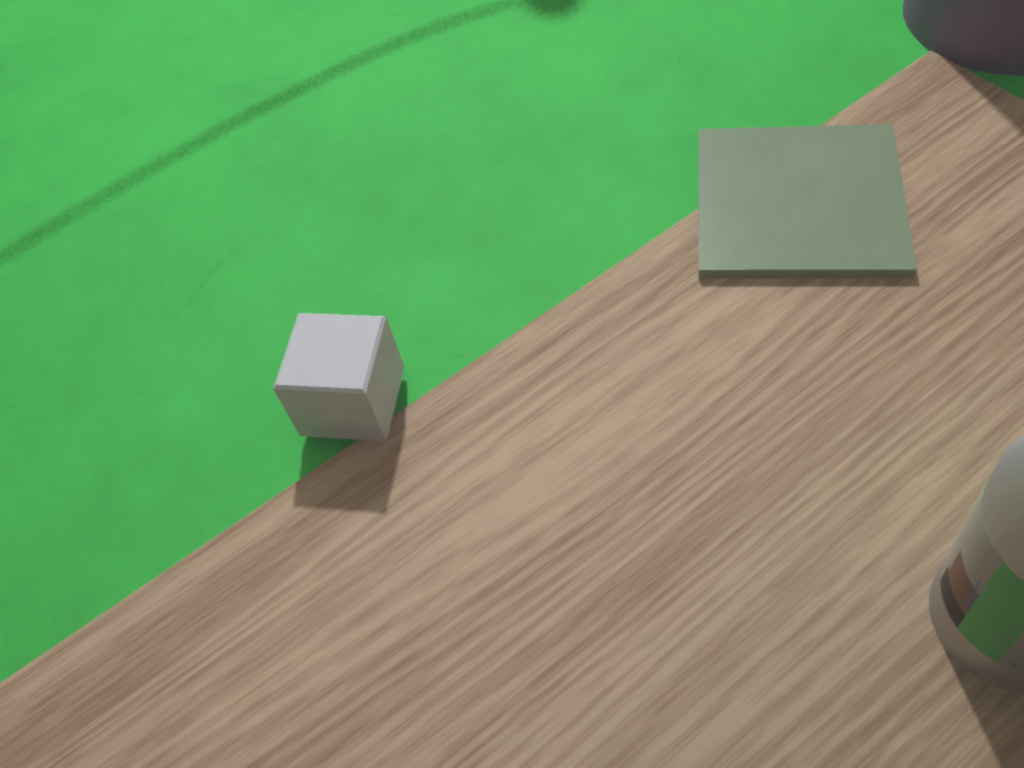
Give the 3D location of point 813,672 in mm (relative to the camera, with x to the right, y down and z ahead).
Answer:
(85, 82, 278)

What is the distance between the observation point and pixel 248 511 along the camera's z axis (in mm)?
334

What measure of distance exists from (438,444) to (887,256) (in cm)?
17.4

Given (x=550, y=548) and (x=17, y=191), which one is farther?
(x=17, y=191)

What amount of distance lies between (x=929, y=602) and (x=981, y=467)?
51mm

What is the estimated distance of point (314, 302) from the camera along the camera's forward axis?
1.262 feet

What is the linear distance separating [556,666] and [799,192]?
20.3cm

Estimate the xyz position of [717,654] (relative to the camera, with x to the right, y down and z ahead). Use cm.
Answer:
(5.9, 7.8, 28.4)

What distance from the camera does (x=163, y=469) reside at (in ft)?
1.14

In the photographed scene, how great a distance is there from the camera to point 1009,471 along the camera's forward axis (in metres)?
0.23

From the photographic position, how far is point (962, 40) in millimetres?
407

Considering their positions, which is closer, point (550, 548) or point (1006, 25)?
point (550, 548)

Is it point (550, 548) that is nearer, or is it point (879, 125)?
point (550, 548)

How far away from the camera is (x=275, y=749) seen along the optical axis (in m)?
0.28

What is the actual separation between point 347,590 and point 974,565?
18.0cm

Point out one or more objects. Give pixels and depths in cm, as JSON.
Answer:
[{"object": "block", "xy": [340, 376], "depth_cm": 31.9}]

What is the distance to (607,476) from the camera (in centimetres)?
32.2

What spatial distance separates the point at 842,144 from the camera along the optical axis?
0.39 meters
